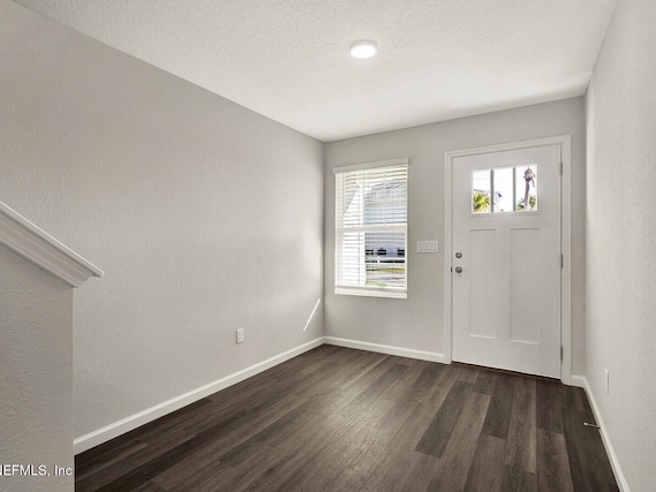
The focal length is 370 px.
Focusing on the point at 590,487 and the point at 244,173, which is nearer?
the point at 590,487

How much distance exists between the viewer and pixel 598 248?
2.51m

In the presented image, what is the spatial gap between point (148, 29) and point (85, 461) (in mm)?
2468

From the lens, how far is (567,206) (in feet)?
10.6

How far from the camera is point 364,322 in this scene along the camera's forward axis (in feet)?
13.8

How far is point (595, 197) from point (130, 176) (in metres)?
3.17

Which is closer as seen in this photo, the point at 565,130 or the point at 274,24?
the point at 274,24

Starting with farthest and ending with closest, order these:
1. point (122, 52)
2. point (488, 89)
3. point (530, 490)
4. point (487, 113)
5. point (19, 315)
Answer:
1. point (487, 113)
2. point (488, 89)
3. point (122, 52)
4. point (530, 490)
5. point (19, 315)

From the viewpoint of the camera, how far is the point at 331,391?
3.04 m

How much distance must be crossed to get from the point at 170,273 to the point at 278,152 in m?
1.71

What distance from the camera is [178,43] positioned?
2261mm

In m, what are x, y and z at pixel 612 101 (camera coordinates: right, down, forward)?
(1.54, -0.78, 2.06)

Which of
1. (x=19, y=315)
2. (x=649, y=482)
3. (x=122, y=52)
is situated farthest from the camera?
(x=122, y=52)

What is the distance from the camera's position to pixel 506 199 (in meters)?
3.49

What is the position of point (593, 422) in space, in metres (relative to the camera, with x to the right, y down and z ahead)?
(1.77, 1.18, 2.53)

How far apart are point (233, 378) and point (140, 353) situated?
950mm

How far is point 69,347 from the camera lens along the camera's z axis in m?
1.07

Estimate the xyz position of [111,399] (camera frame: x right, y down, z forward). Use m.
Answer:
(-1.34, 0.95, 2.25)

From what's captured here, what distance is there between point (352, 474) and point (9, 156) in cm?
240

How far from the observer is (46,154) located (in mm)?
1963

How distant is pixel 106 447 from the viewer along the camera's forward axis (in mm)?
2144

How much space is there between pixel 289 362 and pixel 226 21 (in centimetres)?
297

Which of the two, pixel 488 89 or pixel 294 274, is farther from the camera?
pixel 294 274
